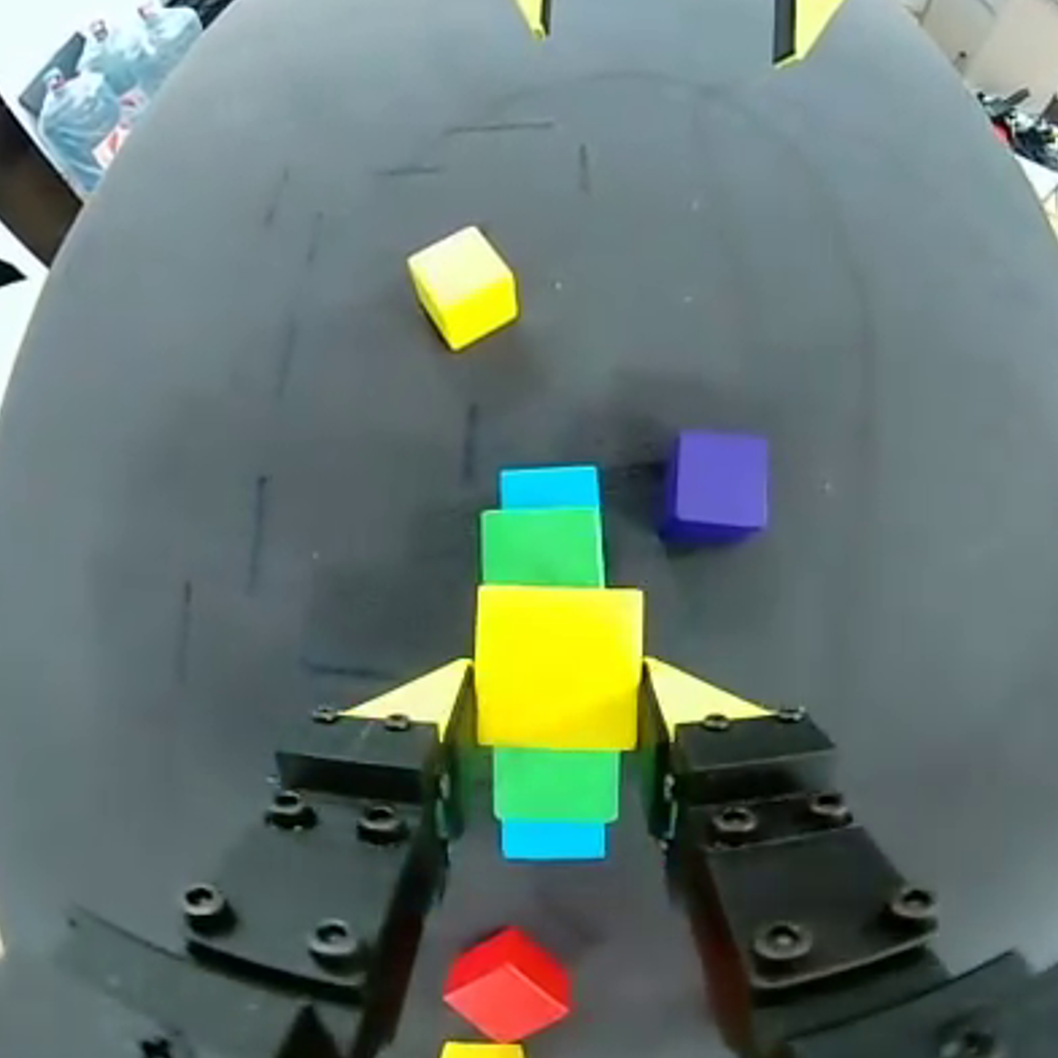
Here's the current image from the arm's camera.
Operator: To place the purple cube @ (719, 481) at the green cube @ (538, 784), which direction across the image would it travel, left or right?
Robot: left
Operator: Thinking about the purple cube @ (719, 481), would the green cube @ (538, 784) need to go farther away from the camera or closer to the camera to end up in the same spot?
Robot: farther
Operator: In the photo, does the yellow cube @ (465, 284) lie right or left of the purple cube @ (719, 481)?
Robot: left
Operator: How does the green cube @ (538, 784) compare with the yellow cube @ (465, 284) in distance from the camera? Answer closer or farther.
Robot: closer
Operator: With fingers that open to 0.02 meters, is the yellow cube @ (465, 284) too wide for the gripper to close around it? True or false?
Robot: True.
